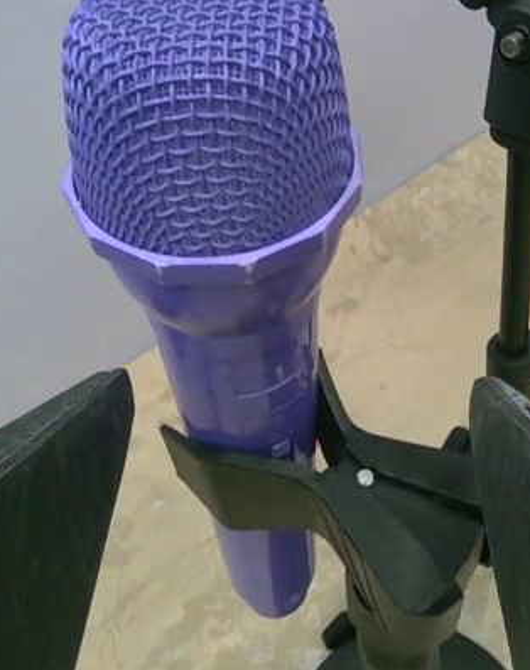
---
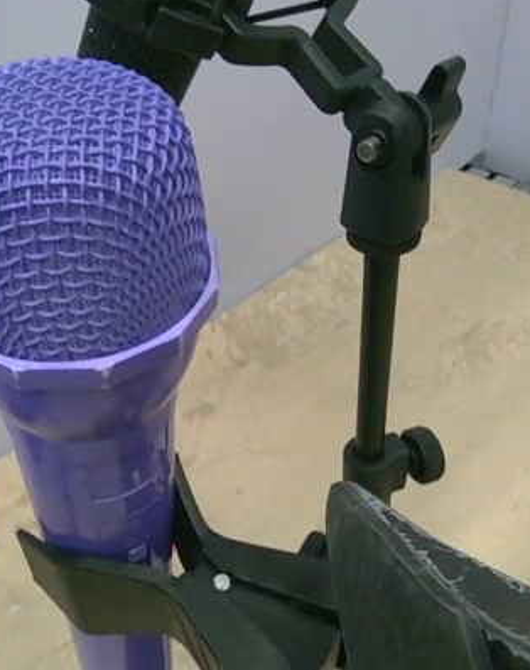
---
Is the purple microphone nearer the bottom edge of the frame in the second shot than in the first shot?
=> yes
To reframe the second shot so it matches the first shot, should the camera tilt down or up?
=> down
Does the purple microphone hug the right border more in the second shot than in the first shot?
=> no
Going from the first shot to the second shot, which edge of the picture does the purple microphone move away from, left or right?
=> right
